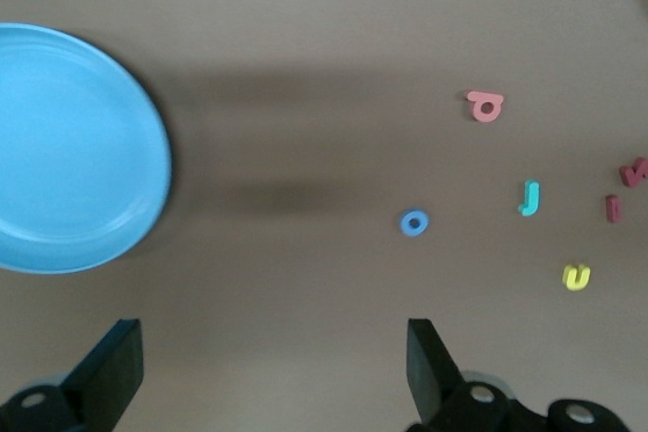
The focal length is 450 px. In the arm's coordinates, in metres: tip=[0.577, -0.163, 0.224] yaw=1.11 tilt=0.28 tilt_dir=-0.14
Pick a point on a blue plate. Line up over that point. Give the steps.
Blue plate: at (51, 159)
Spot straight below the gripper: (265, 137)
Offset right in the image ≈ -0.171 m
Offset up in the image ≈ -0.006 m
Image right, in the arm's axes = (cos(yaw), sin(yaw)) = (cos(1.11), sin(1.11)) = (0.445, 0.896)
Image up, in the arm's axes = (-sin(yaw), cos(yaw)) = (-0.896, 0.445)
Move = offset right × image right + offset up × image up = -0.171 × (0.445, 0.896) + (-0.006) × (-0.896, 0.445) = (-0.071, -0.156) m
Goal = tip + move = (0.577, -0.163) + (-0.071, -0.156) = (0.506, -0.319) m
Distance to move = √((-0.071)² + (-0.156)²) = 0.171 m
Already lined up (within 0.02 m)? 0.171 ≥ 0.02, so no
